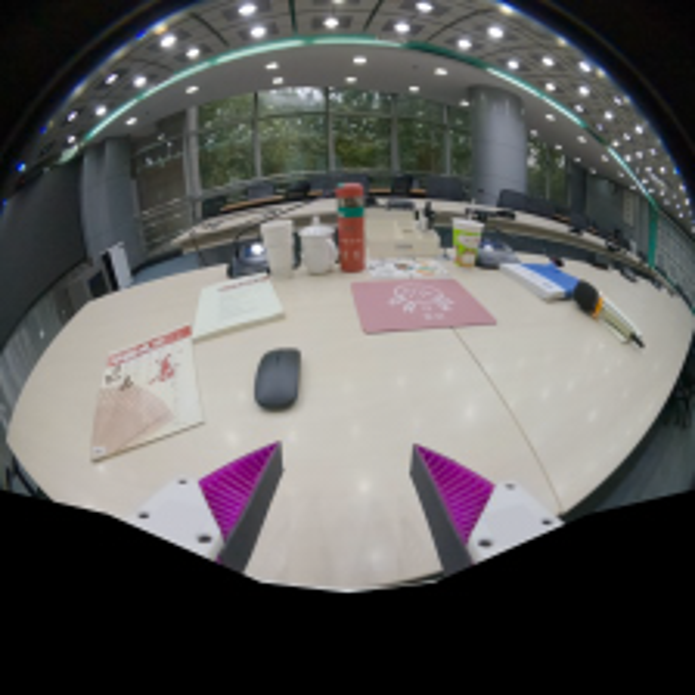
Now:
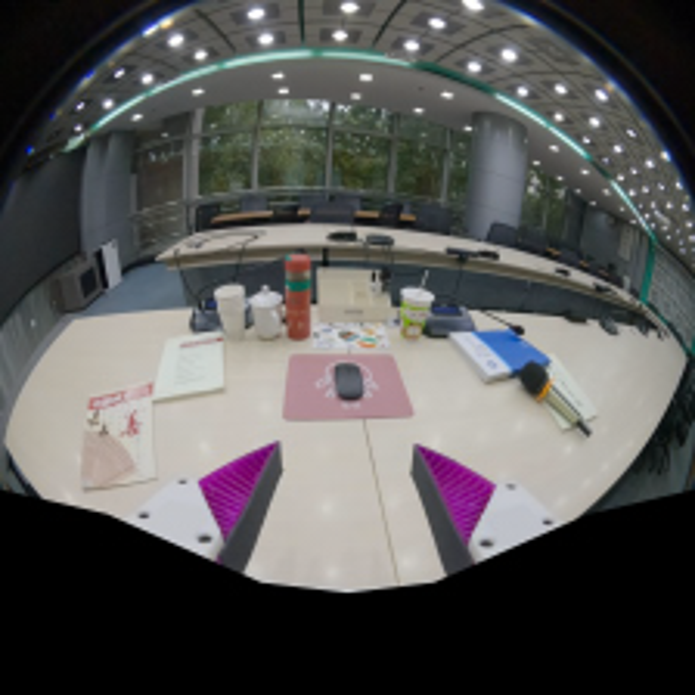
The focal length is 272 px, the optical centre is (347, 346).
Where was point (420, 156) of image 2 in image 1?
[418, 137]
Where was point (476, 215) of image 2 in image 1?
[484, 184]
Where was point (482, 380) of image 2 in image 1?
[542, 298]
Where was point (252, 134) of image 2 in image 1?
[250, 127]
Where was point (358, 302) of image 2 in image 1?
[407, 237]
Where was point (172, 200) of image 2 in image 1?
[175, 197]
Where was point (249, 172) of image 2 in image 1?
[251, 163]
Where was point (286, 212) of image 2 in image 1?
[297, 193]
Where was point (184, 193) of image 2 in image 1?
[188, 190]
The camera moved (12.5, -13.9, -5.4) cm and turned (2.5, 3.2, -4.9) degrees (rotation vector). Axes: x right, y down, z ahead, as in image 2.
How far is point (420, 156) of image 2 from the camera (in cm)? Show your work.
In image 1: (418, 137)
Lens distortion: too large to triangulate
Depth by eye ≈ 458.2 cm
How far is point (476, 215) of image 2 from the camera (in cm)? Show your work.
In image 1: (484, 184)
Lens distortion: too large to triangulate
Depth by eye ≈ 369.9 cm
